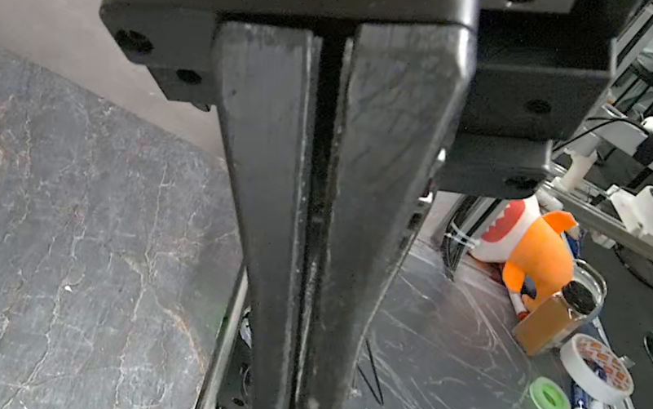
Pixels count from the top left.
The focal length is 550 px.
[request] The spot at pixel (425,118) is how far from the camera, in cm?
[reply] About 9.4 cm.
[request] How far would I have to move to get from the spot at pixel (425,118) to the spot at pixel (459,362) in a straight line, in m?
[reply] Looks like 0.650 m.
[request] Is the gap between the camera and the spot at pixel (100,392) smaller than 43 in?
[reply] Yes
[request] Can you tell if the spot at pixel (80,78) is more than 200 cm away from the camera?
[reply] No
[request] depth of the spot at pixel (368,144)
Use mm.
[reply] About 95 mm.
